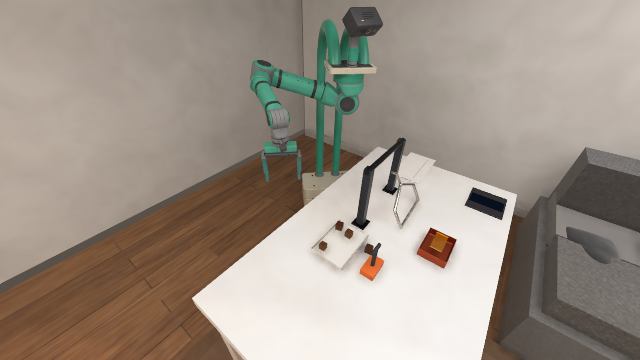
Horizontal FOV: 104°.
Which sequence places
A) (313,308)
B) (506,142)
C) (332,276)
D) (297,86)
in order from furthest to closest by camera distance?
(506,142) > (297,86) > (332,276) > (313,308)

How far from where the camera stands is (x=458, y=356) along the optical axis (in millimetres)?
799

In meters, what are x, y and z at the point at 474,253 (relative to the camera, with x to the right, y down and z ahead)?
(0.691, 0.329, 1.121)

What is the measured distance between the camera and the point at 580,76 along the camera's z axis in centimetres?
177.1

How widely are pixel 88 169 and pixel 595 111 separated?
149.13 inches

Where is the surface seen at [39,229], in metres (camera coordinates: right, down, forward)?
(-2.048, 0.361, 1.829)

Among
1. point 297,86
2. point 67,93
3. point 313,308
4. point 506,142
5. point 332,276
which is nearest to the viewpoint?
point 313,308

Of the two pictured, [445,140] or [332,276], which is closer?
[332,276]

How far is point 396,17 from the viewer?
90.78 inches

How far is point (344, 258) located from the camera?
1.061 meters

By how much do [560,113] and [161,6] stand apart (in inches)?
124.24

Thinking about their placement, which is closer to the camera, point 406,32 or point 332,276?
point 332,276

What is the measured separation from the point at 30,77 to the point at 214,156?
4.699ft

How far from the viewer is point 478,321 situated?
2.909 ft

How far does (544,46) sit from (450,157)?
1108 mm

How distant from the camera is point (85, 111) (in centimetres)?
178.5

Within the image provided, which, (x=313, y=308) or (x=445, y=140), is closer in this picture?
(x=313, y=308)

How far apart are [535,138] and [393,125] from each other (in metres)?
1.246

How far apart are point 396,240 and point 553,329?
911 millimetres

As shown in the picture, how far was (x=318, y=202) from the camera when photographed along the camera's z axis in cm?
137.8

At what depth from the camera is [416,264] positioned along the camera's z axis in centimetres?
107.0

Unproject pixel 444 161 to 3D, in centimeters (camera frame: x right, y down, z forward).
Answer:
(132.1, -19.6, 265.8)

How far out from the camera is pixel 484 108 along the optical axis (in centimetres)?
221.4
